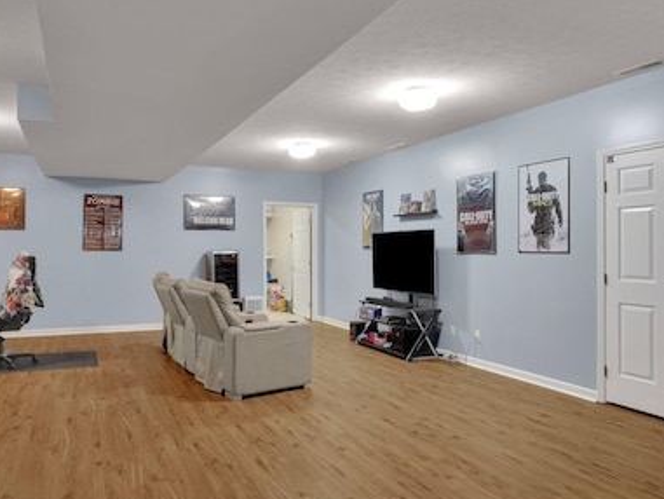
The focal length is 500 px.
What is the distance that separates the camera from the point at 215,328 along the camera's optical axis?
4.47 m

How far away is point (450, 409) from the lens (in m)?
4.22

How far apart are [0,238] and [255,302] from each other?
3924 millimetres

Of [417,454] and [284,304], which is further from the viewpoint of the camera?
[284,304]

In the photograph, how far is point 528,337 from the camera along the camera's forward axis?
5.15m

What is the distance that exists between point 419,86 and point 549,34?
1.14 meters

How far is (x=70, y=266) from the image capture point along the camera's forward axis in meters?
7.26

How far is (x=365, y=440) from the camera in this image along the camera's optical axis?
346cm

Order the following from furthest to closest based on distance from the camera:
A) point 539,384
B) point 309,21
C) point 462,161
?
1. point 462,161
2. point 539,384
3. point 309,21

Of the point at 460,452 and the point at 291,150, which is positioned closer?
the point at 460,452

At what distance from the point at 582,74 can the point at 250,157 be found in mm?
4614

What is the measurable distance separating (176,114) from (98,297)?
4476 millimetres

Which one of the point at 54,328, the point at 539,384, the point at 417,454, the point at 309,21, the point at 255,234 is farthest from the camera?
the point at 255,234

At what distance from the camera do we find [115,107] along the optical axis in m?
3.85

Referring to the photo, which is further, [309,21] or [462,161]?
[462,161]

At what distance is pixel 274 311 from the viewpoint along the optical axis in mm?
9995

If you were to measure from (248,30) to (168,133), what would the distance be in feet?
8.15

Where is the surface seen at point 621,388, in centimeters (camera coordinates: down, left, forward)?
(114, -234, 435)

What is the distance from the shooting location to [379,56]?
3.64 m

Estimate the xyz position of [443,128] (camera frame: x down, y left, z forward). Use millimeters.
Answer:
(-1370, -1233, 5866)

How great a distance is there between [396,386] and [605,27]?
3279mm

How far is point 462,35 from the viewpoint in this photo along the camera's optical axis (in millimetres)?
3344

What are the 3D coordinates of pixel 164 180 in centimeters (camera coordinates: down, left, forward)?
(-110, 270, 785)
